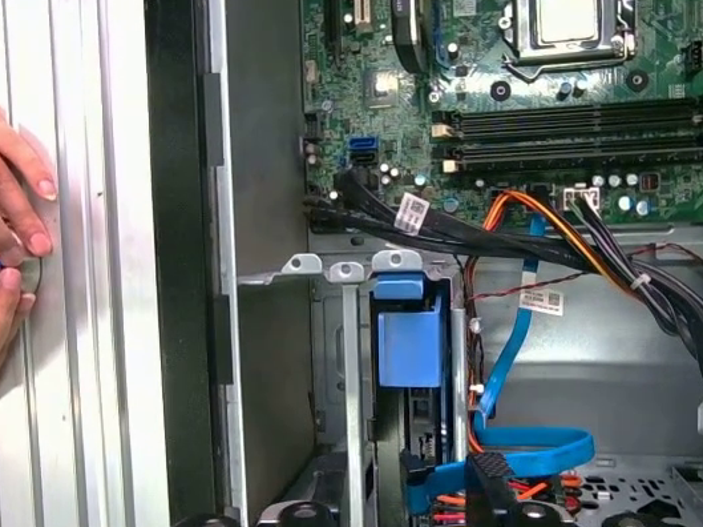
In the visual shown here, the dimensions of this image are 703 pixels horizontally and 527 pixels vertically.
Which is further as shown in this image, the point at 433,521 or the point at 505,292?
the point at 505,292

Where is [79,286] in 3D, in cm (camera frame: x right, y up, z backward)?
(-20.4, -1.8, -40.2)

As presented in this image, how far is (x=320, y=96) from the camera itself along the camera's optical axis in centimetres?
33.4

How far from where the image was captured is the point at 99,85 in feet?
1.29

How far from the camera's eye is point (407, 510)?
7.46 inches

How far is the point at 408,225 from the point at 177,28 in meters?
0.13

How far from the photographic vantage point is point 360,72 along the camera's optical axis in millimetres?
329

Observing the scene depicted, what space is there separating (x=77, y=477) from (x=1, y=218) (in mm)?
200

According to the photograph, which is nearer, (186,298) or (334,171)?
(186,298)

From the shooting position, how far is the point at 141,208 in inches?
15.33

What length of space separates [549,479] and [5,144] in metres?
0.41

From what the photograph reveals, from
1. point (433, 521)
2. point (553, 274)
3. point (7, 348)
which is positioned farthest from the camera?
point (7, 348)

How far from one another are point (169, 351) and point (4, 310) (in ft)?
0.85

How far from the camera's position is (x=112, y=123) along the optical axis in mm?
393

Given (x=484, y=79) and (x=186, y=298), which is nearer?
(x=186, y=298)

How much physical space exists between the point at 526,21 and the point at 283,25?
0.460 ft

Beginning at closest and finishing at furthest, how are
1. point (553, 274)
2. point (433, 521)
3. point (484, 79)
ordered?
1. point (433, 521)
2. point (553, 274)
3. point (484, 79)

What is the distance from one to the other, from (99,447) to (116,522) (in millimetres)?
58

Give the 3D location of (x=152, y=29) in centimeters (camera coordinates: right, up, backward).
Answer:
(-6.8, 8.0, -18.4)

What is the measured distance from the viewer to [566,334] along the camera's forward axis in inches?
12.69

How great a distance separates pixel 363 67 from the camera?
1.076ft

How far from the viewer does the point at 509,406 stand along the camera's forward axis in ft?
1.09

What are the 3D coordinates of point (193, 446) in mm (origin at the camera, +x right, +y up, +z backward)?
(-55, -64, -186)
